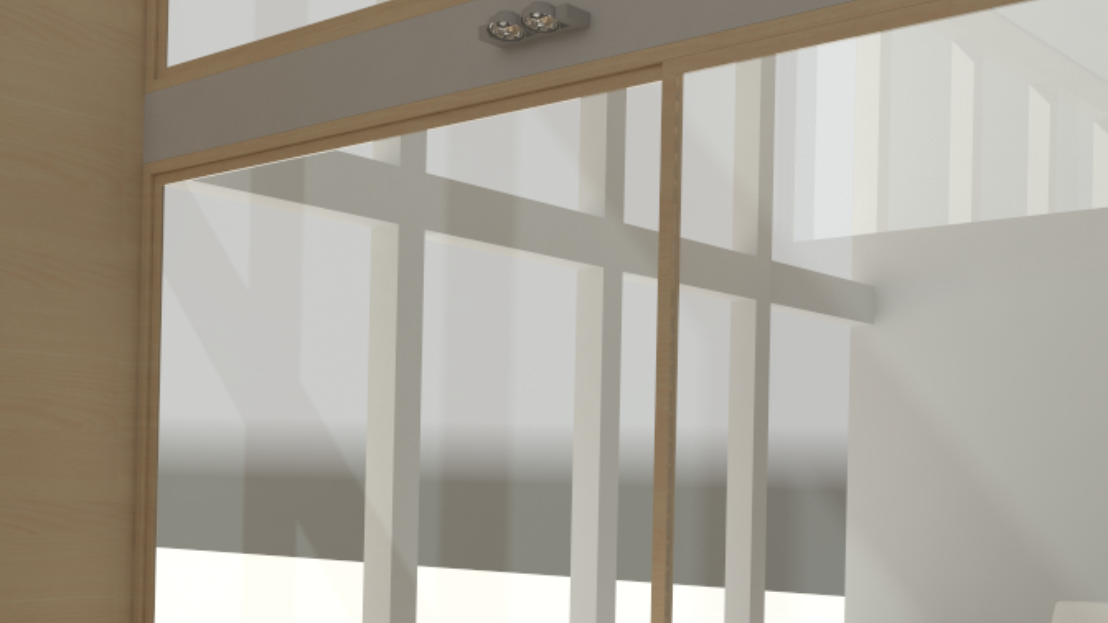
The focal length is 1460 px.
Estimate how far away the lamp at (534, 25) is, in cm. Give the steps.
Endpoints: (479, 35), (587, 12)
Physical size ≈ 35.7 cm
Size in pixels = √((587 - 479)² + (35 - 12)²) = 110 px
Depth = focal length · physical size / size in pixels = 1460 · 35.7 / 110 = 473.8 cm
